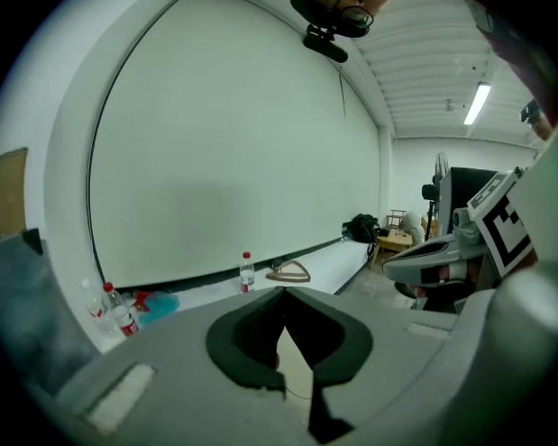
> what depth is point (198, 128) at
438 millimetres.
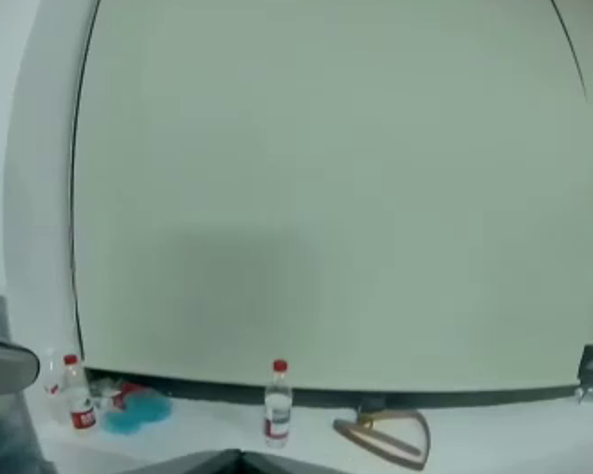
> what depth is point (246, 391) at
754 millimetres.
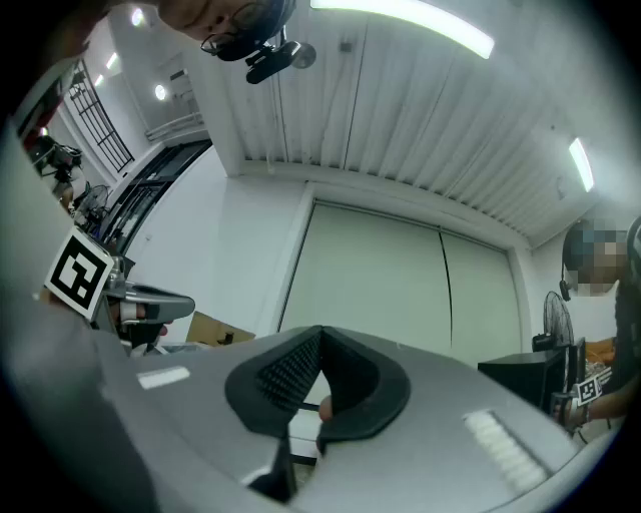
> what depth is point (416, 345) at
1135 millimetres.
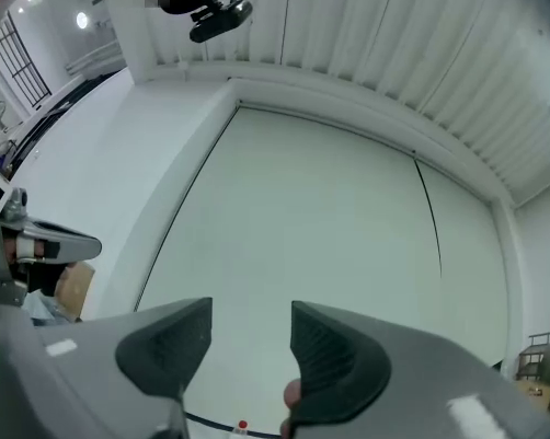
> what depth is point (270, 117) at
1227 millimetres.
